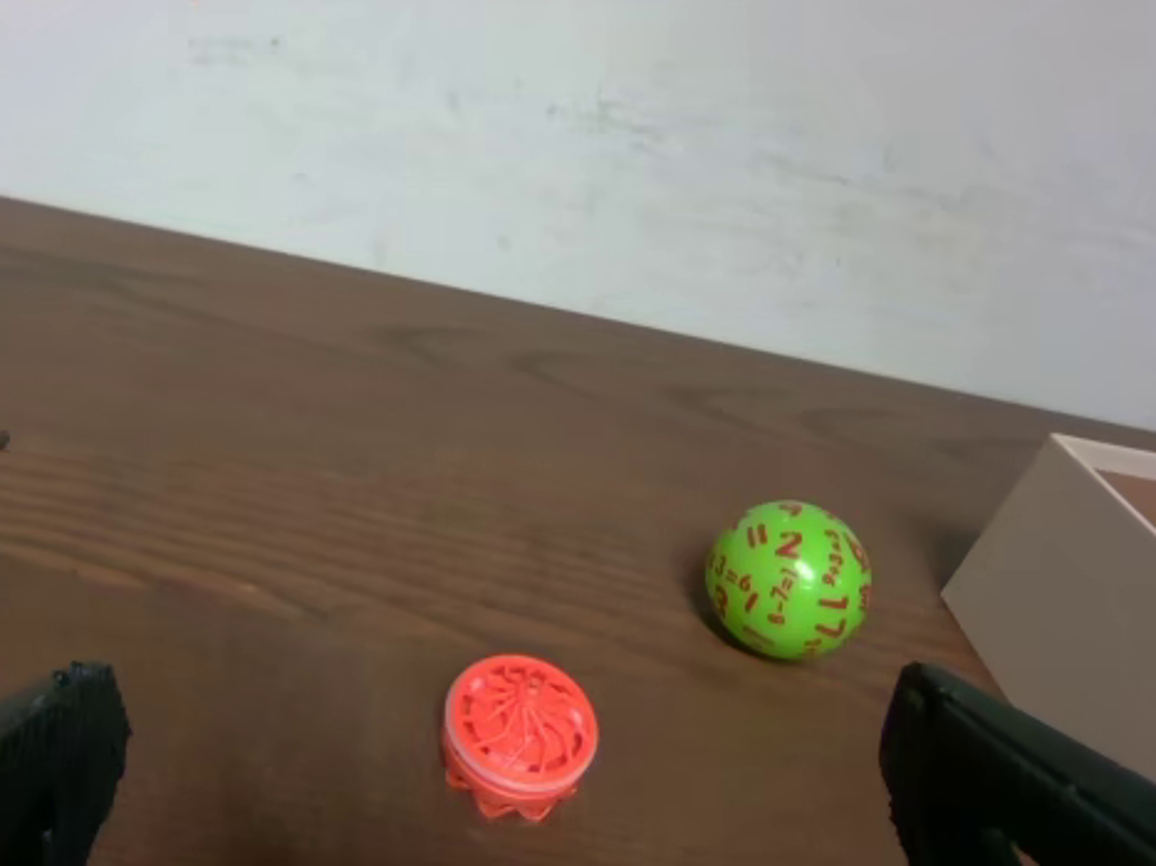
Q: What gripper opening do I need for the green numbered ball at (790, 565)?
A: 6.4 centimeters
Q: Compute the depth of the green numbered ball at (790, 565) in camera coordinates.
A: 31.6 centimeters
